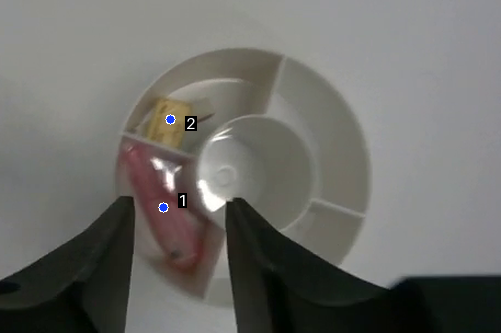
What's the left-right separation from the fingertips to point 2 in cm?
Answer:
0.7 to the left
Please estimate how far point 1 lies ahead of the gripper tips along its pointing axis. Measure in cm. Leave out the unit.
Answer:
5.5
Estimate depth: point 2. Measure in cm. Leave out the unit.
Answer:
26.7
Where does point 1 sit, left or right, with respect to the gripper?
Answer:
left
